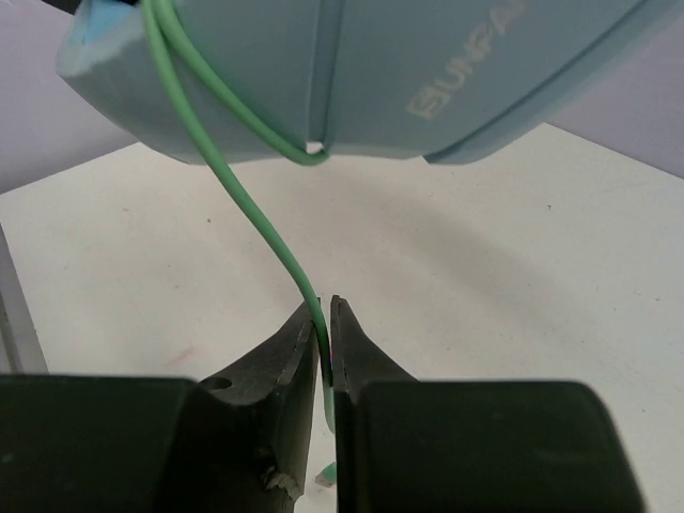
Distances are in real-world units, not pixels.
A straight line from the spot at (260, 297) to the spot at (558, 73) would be 14.7 inches long.
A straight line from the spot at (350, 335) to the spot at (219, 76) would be 2.6 inches long.
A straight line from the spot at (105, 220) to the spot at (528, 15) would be 22.0 inches long.
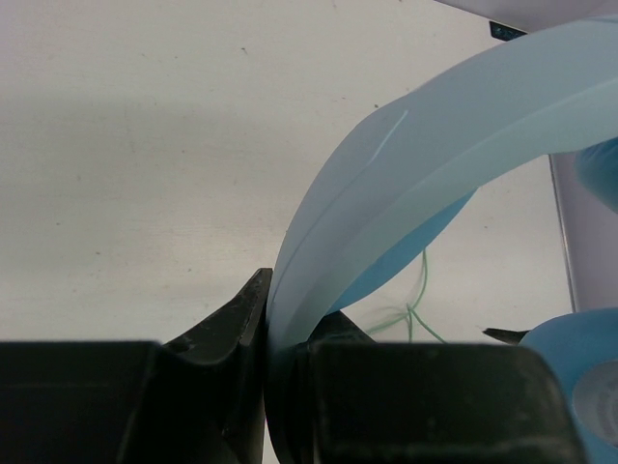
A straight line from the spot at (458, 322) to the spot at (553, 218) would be 12.2 inches long.
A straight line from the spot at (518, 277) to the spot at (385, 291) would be 10.7 inches long.
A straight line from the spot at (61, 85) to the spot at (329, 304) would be 17.9 inches long.
